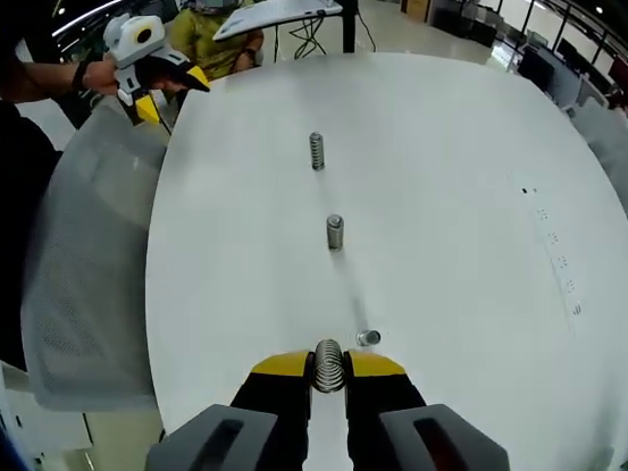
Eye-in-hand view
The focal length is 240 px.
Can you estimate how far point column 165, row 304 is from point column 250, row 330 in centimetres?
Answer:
11.9 cm
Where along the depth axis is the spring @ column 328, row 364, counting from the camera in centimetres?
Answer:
10.4 cm
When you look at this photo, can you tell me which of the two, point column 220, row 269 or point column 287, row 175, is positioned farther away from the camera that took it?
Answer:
Point column 287, row 175
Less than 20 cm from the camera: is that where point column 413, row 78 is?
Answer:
No
